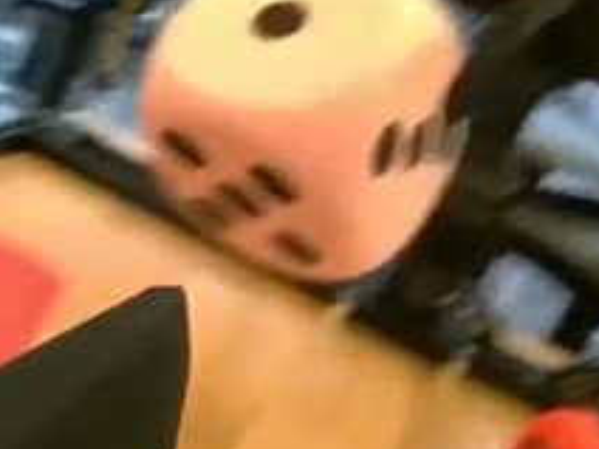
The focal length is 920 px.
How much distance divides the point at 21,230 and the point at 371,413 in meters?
0.253

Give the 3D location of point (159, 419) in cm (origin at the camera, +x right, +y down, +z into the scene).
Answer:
(-1.4, 2.0, 9.8)

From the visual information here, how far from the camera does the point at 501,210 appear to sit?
0.757 meters

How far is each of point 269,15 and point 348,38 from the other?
0.083ft

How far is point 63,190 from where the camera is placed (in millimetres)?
681

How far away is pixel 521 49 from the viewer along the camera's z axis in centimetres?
26.6

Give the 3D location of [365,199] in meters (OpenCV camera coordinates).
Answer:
(0.018, -0.007, 0.244)

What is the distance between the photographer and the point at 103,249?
0.624 m

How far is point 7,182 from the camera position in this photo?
25.82 inches

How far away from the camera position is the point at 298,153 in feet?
0.754

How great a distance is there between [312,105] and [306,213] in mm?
32

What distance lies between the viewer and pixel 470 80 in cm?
25.5

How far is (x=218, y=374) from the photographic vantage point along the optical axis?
0.546 m

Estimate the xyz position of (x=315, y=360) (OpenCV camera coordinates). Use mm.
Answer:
(11, 89, 611)

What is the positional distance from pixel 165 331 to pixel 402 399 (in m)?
0.530

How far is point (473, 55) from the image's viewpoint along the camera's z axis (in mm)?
259
